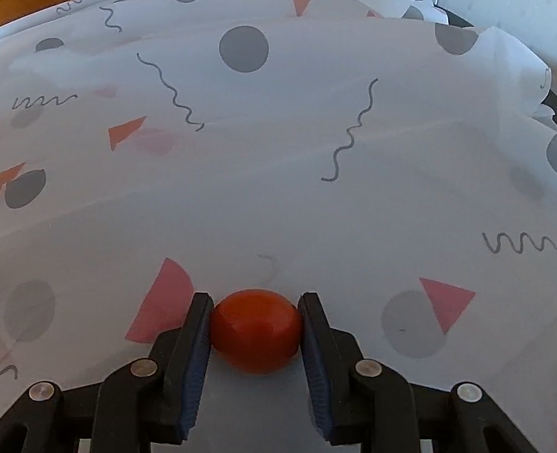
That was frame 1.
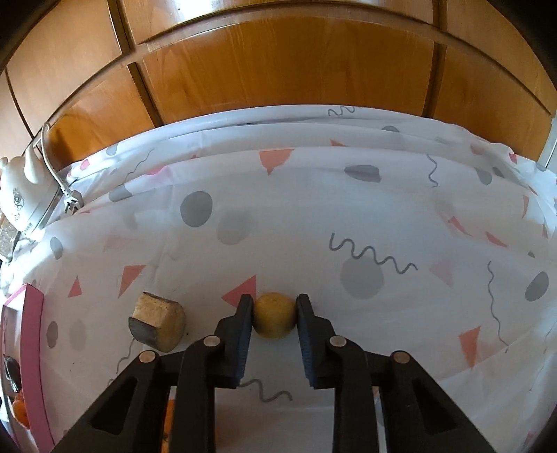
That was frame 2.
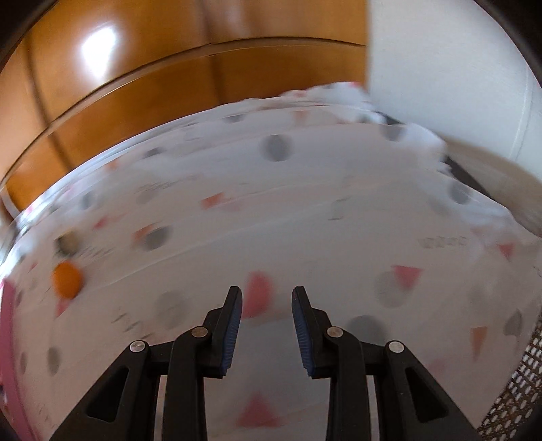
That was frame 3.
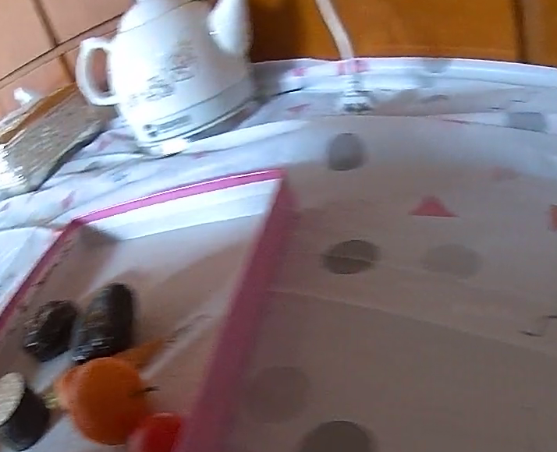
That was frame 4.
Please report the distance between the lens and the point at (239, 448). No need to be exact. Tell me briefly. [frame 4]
Roughly 0.18 m from the viewpoint.
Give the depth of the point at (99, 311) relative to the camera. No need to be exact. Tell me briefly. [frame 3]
Around 0.13 m.
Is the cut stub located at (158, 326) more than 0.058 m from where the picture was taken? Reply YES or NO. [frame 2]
YES.
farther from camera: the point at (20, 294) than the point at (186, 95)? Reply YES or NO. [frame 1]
NO.
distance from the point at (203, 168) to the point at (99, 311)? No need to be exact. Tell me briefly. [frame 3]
~0.20 m
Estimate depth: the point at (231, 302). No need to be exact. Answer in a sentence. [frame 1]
The point at (231, 302) sits about 0.11 m away.
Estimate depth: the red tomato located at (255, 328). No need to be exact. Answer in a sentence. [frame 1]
I'd say 0.10 m.
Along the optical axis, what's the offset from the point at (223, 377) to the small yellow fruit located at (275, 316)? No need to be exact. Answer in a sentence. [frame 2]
It's 0.04 m farther away.
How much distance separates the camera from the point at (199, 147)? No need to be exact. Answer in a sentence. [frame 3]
I'd estimate 0.27 m.
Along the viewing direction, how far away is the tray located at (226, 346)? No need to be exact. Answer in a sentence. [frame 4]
It's 0.19 m away.
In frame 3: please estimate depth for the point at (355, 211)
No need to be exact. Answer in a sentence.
Its depth is about 0.18 m.
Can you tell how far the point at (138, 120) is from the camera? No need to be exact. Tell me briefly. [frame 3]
Estimated at 0.31 m.
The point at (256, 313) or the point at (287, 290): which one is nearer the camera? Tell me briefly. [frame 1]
The point at (256, 313), I think.
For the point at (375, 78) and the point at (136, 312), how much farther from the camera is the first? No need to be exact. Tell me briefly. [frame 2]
Roughly 0.08 m.
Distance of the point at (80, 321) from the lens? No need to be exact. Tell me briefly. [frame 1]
Somewhere near 0.12 m.
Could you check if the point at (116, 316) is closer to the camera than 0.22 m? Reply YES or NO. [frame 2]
YES.
